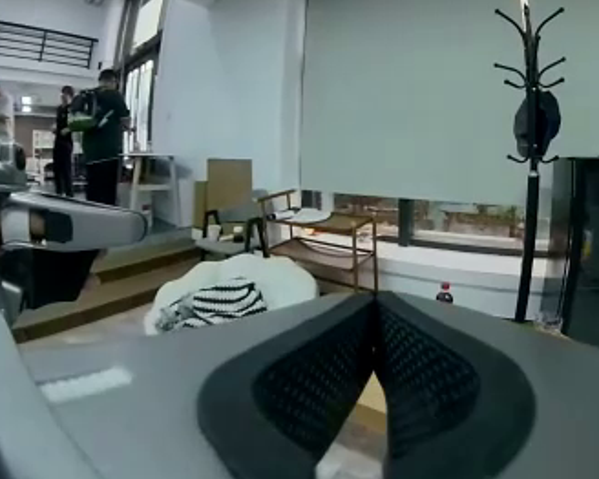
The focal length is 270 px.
[request] Which one is farther, camera-wise: the spot at pixel (x=225, y=150) or the spot at pixel (x=430, y=2)?
[reply] the spot at pixel (x=225, y=150)
[request] Could you work out the distance between the spot at pixel (x=262, y=242) and the spot at pixel (x=145, y=138)?
[reply] 349 cm
[request] Quick one: how much further out is the spot at pixel (x=145, y=138) than the spot at pixel (x=143, y=262)?
[reply] 188 cm
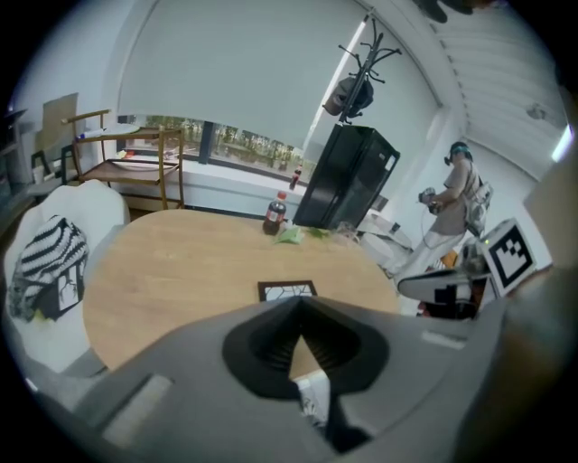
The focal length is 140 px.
[request] Which one is farther, camera-wise: the spot at pixel (x=418, y=191) or the spot at pixel (x=314, y=130)?
[reply] the spot at pixel (x=418, y=191)
[request] Could you work out the distance between the spot at pixel (x=418, y=191) and the spot at pixel (x=349, y=256)?
[reply] 217 cm
